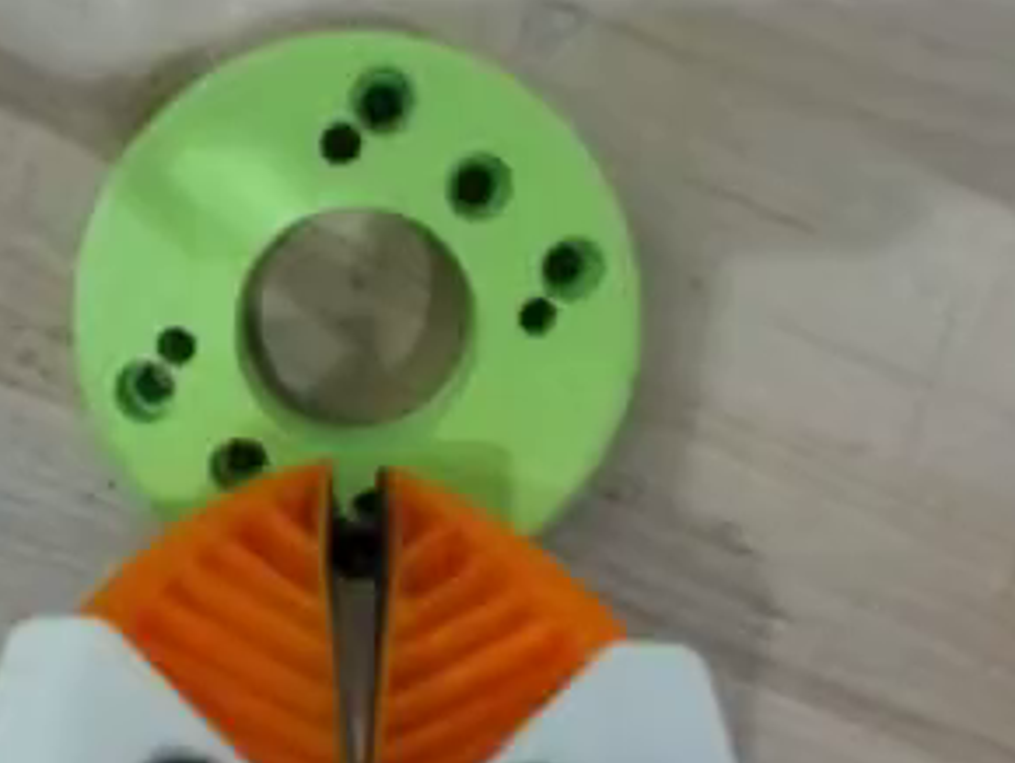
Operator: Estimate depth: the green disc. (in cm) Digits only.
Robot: 19.3
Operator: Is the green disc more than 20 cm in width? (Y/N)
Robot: N
